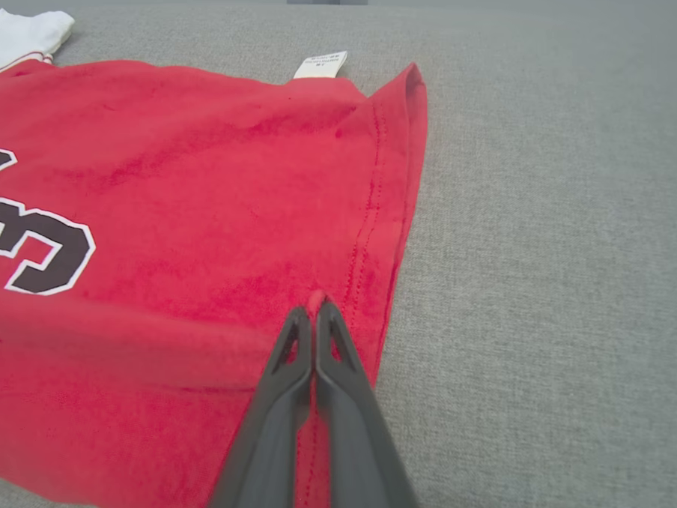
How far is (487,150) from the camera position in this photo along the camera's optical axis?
0.21m

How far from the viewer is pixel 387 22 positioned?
0.29 meters

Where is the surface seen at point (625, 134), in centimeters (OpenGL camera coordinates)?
(16.1, 6.7, -21.7)

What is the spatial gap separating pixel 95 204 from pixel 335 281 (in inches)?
5.01

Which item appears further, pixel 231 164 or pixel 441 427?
pixel 231 164

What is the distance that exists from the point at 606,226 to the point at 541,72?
0.12 meters

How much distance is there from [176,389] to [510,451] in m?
0.12

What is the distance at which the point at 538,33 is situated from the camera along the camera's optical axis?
281 mm

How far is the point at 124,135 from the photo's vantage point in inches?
7.65

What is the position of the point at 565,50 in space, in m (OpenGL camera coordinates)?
(0.158, 0.142, -0.267)

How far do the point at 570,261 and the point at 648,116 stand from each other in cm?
13.0

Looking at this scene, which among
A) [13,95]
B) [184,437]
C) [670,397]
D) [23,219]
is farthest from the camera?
[13,95]

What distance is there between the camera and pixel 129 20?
29.8cm

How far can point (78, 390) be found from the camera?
132mm

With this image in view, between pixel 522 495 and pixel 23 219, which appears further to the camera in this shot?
pixel 23 219

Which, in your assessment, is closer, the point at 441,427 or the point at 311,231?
the point at 441,427

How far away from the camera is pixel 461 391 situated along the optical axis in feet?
0.47

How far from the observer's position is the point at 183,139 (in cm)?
19.0

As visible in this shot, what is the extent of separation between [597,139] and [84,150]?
0.28 metres

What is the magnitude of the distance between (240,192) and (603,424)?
0.573 ft

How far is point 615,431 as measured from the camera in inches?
5.49

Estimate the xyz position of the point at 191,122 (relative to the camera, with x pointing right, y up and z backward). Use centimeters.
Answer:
(-7.9, 7.0, -19.3)

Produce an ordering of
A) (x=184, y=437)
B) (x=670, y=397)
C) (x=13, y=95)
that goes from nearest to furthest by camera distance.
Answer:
(x=184, y=437)
(x=670, y=397)
(x=13, y=95)
